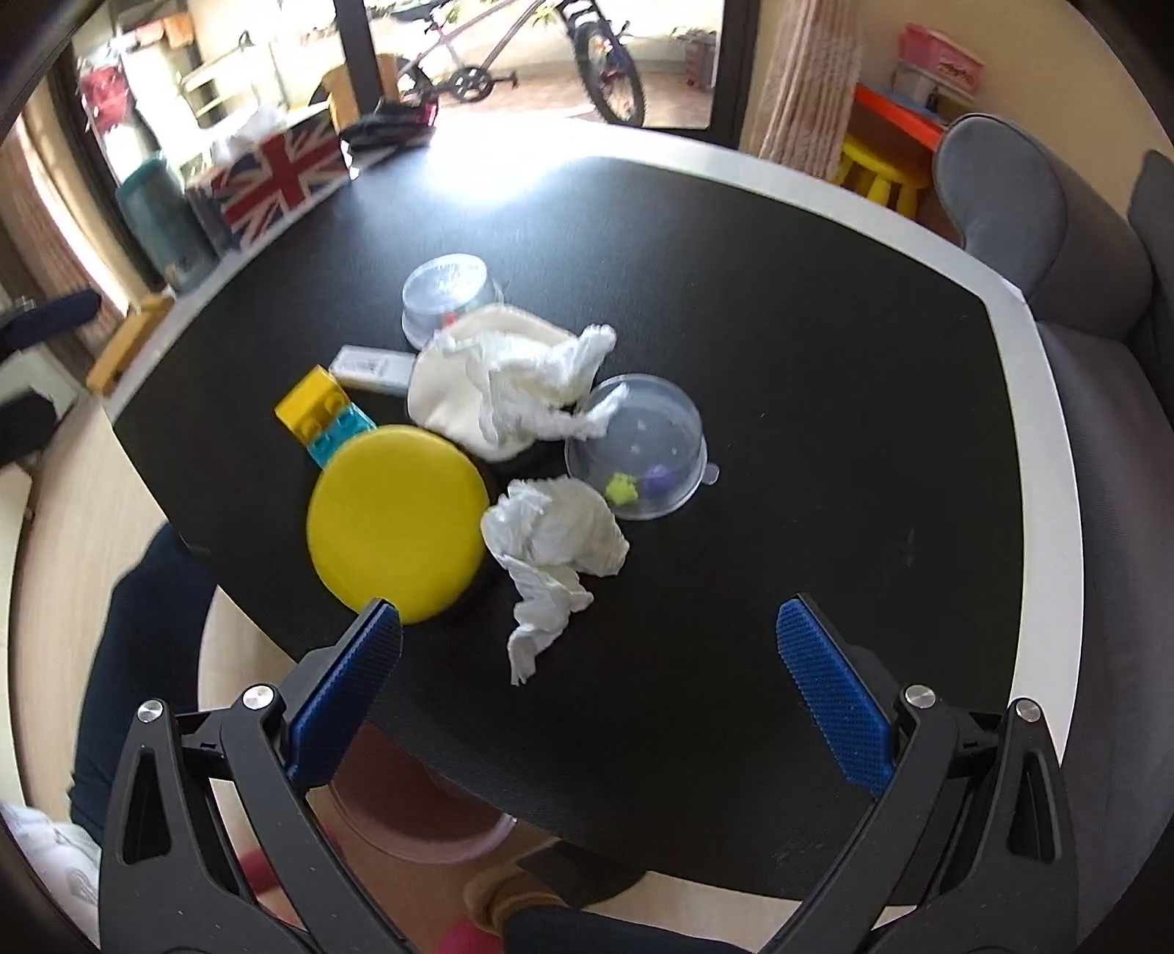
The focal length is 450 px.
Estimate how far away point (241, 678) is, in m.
0.542
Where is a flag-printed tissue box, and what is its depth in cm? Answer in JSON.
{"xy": [295, 164], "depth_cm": 31.3}
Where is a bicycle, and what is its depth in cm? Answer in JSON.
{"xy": [617, 91], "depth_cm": 117.4}
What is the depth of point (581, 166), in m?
0.335
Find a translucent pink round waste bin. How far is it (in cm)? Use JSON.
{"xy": [381, 789], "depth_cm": 38.1}
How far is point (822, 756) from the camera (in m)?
0.132
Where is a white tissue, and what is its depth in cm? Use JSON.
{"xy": [552, 531], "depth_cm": 14.8}
